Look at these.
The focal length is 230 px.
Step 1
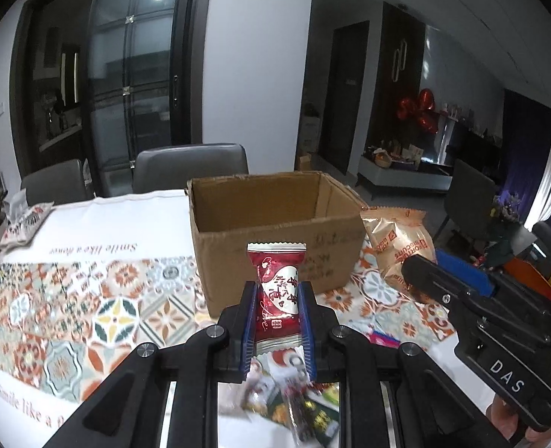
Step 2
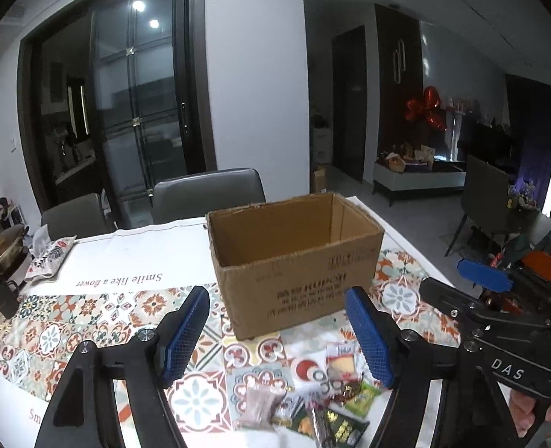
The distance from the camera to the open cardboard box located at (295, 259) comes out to 26.6 cm.
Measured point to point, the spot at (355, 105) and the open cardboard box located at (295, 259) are 302.8 cm apart.
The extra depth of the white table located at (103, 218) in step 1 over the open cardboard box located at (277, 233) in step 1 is 24.2 cm.
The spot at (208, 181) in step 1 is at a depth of 34.1 cm.
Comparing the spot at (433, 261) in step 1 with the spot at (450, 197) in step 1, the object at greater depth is the spot at (450, 197) in step 1.
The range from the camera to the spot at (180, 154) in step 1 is 66.1 cm.
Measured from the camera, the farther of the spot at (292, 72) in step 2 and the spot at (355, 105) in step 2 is the spot at (355, 105) in step 2.
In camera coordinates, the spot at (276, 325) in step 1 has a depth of 10.6 cm.
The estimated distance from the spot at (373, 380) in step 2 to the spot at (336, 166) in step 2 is 361.2 cm.
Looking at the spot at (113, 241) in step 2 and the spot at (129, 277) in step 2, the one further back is the spot at (113, 241) in step 2.
